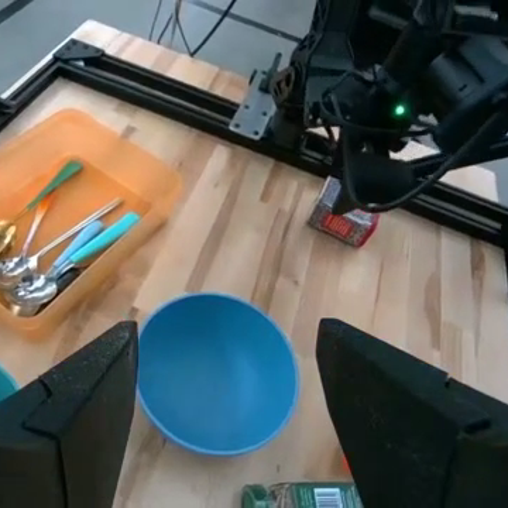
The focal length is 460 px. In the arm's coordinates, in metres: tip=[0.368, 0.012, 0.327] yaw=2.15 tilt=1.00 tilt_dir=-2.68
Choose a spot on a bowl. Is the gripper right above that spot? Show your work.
Bowl: pixel (218, 367)
Where the gripper would land: below the picture
Gap right in the picture: about 0.079 m
Gap up in the picture: about 0.141 m
Picture right, in the arm's axes = (cos(yaw), sin(yaw)) = (cos(2.15), sin(2.15)) = (-0.547, 0.837)
Picture up, in the arm's axes = (-sin(yaw), cos(yaw)) = (-0.837, -0.547)
Move = gap right * picture right + gap up * picture up = 0.079 * (-0.547, 0.837) + 0.141 * (-0.837, -0.547) = (-0.161, -0.011) m
Goal = tip + move = (0.368, 0.012) + (-0.161, -0.011) = (0.207, 0.001) m
Length of the move = sqrt((-0.161)^2 + (-0.011)^2) = 0.161 m
Lined up (within 0.02 m)? 0.161 >= 0.02, so no
